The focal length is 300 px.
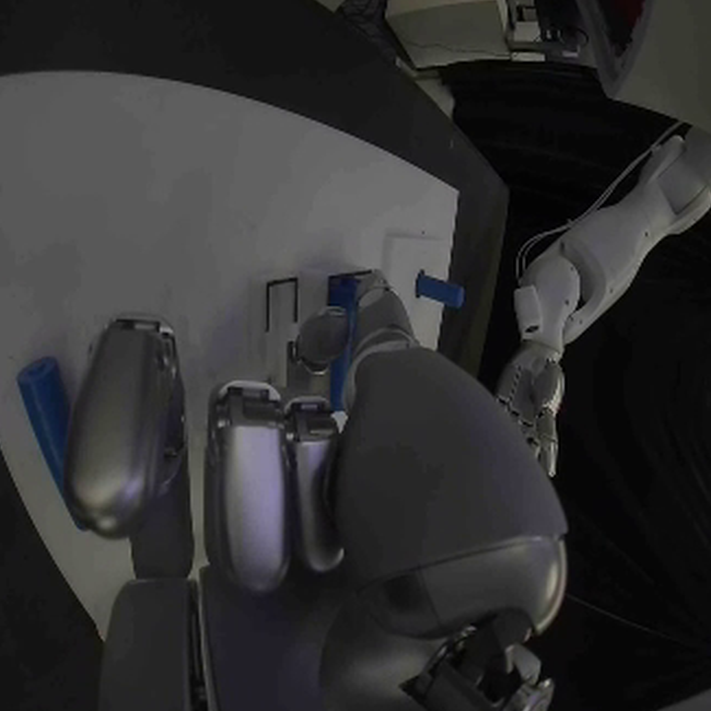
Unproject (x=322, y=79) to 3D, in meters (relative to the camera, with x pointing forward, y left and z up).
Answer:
(0.142, 0.018, 0.127)

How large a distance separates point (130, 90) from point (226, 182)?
0.05m

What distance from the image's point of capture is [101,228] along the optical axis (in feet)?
0.26

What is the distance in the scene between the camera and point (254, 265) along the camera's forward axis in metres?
0.14

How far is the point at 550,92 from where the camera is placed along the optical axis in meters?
0.88

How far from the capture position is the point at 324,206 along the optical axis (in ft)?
0.54

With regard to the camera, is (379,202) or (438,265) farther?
(438,265)

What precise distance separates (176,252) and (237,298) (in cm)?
3.6

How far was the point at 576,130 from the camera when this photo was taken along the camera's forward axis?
2.859 feet

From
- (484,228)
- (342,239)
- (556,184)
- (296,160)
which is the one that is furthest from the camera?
(556,184)

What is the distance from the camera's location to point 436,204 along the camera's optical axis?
282 millimetres

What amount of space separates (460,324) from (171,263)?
15.77 inches

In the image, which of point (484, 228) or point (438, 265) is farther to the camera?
point (484, 228)

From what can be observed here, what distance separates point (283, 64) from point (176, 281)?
0.10m

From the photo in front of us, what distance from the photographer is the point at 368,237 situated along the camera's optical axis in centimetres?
20.4

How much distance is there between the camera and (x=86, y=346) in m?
0.08

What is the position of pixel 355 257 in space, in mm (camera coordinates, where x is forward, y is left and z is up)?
(197, 0, 54)

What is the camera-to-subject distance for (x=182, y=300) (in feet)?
0.37

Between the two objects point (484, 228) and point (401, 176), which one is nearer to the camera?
point (401, 176)

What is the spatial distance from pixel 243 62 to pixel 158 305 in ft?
0.32

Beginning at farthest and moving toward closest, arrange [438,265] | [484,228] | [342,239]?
[484,228] → [438,265] → [342,239]

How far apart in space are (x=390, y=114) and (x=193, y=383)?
20.1cm

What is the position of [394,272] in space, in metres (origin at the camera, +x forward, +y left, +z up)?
(0.232, -0.032, 0.053)
